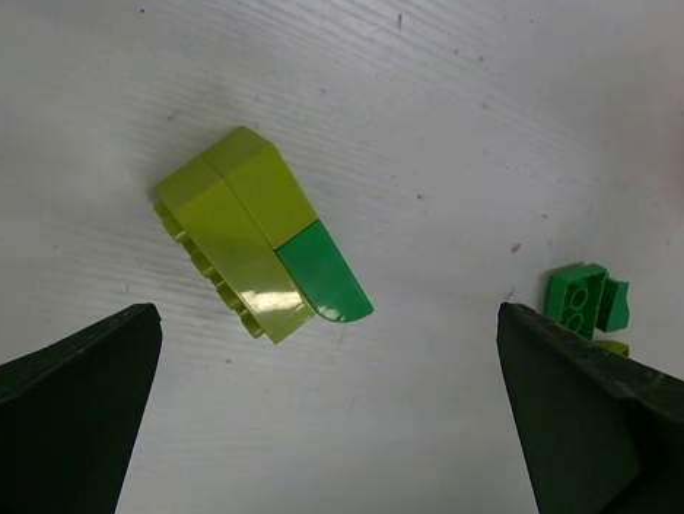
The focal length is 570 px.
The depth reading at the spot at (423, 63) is 22.7 centimeters.
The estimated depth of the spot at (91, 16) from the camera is 16.9 centimeters.
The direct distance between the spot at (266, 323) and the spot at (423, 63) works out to 11.9 centimeters.
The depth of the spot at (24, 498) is 9.0 centimeters.
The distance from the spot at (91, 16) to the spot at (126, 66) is 1.7 centimeters.
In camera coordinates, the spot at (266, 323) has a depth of 20.1 centimeters.
